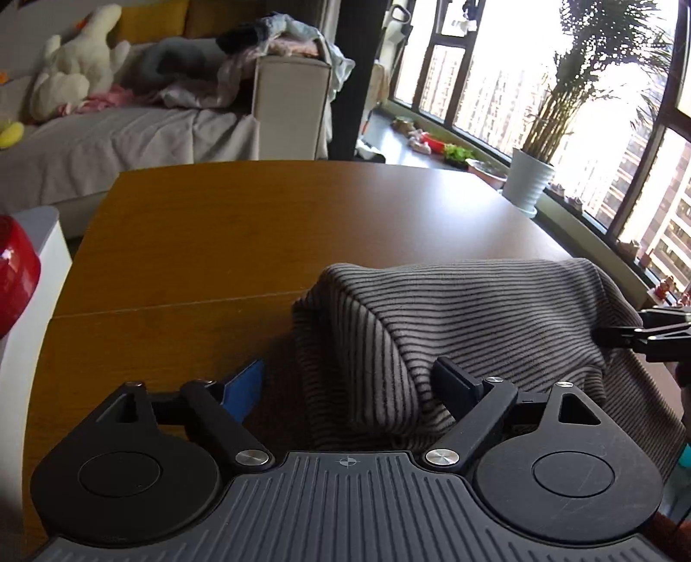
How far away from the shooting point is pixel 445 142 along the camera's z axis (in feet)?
8.907

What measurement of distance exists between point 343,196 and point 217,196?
14.1 cm

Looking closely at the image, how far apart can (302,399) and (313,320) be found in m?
0.047

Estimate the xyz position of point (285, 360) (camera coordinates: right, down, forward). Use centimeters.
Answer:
(-3.7, 4.4, 18.7)

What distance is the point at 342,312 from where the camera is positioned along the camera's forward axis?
0.150m

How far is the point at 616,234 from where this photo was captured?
147.9 cm

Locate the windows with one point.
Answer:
(497, 69)

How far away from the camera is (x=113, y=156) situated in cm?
74.7

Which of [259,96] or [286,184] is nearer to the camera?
[286,184]

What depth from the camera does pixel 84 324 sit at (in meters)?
0.167

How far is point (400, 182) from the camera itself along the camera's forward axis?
432mm

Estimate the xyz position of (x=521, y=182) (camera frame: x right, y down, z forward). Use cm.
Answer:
(108.3, -65.1, 173.8)

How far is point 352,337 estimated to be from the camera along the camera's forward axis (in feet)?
0.468

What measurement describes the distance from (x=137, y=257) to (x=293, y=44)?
3.103 ft

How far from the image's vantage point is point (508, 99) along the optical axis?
2.107 meters

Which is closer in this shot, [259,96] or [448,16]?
[259,96]

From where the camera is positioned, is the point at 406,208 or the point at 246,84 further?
the point at 246,84

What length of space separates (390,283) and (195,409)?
11.4cm
